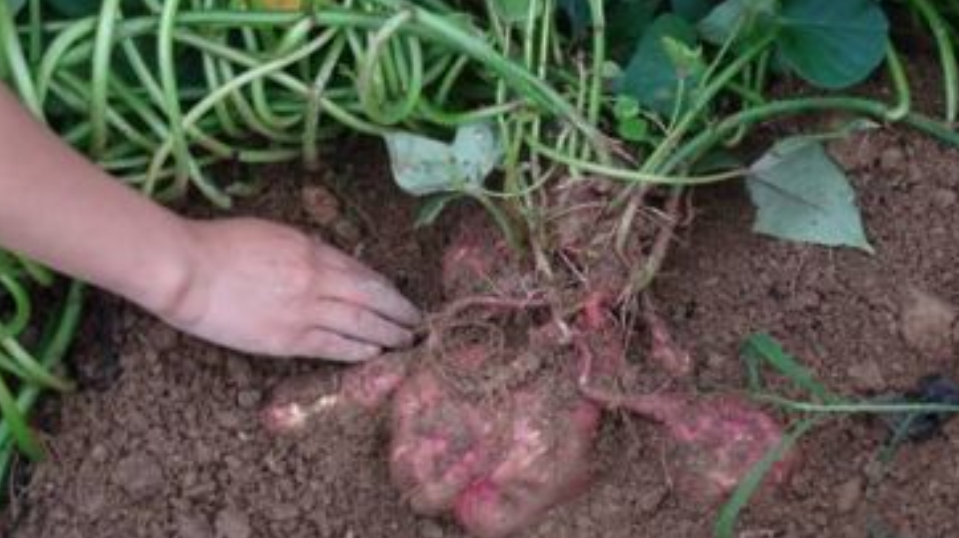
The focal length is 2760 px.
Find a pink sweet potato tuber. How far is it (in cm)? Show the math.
Location: (488, 454)
Opposite edges: (390, 446), (586, 462)
Span in the image = √((586 − 390)² + (462 − 446)²) = 197 px
Physical span ≈ 13.1 cm
Distance = focal length × physical span / span in the image = 2760 × 13.1 / 197 = 183.5 cm
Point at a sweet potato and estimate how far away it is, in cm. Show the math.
Location: (708, 438)
Opposite edges: (592, 393), (788, 473)
Span in the image = √((788 − 592)² + (473 − 393)²) = 212 px
Physical span ≈ 13.9 cm
Distance = focal length × physical span / span in the image = 2760 × 13.9 / 212 = 181.0 cm
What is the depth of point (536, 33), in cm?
189.6
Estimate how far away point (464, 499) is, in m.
1.835
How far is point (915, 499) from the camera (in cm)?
179.1
